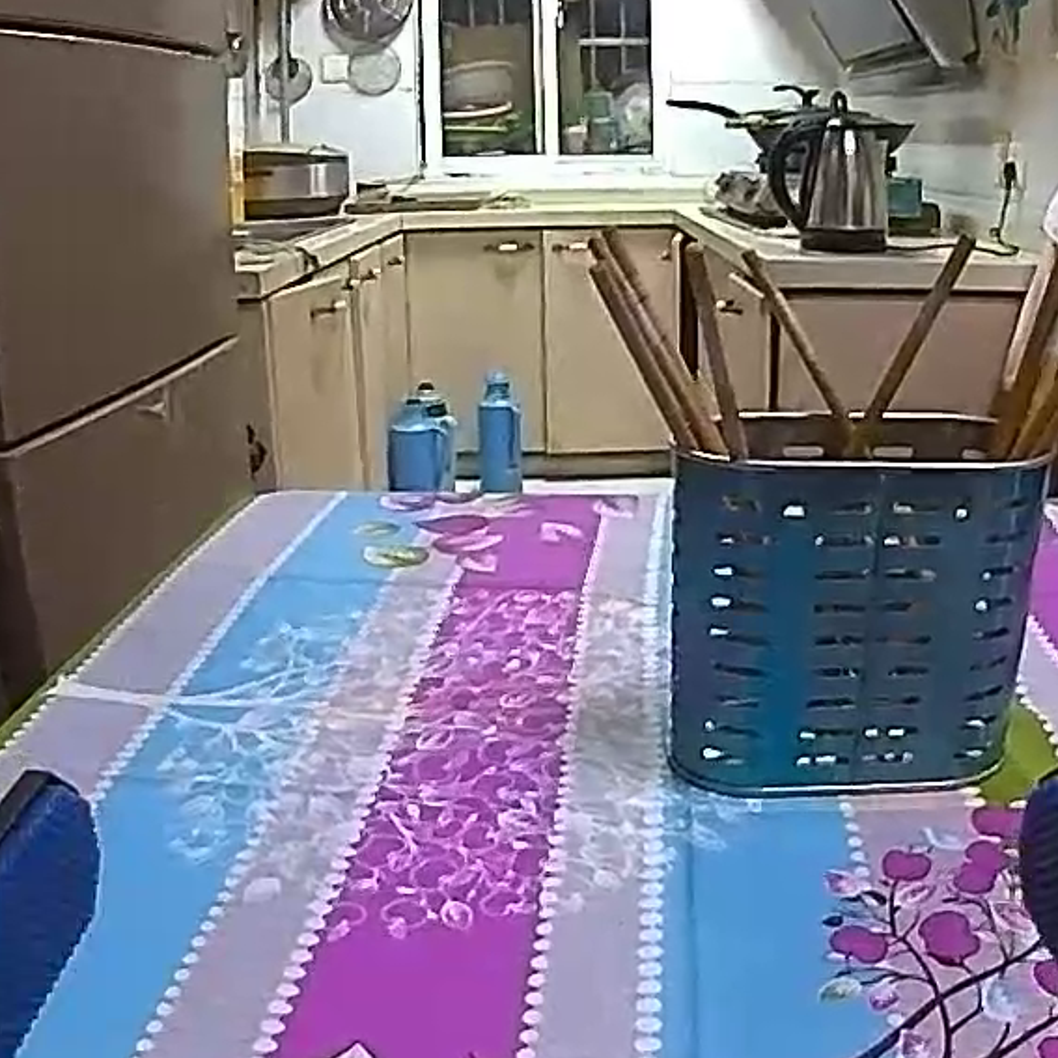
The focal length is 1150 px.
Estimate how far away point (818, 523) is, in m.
0.418
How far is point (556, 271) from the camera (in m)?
3.249
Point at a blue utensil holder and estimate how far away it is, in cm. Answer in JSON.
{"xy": [849, 603], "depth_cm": 42.6}
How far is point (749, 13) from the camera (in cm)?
346.2
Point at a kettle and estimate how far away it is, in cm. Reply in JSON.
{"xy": [829, 165], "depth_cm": 188.5}
